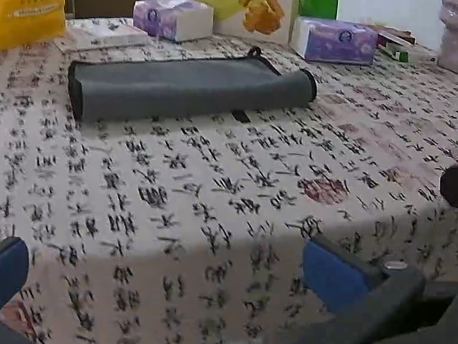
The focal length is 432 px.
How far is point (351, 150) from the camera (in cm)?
41.4
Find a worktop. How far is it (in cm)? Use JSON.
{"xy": [169, 188], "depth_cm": 34.5}
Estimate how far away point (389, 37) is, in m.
0.829
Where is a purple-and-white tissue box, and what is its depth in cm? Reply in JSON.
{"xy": [172, 17], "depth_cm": 76.0}
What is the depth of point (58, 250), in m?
0.272
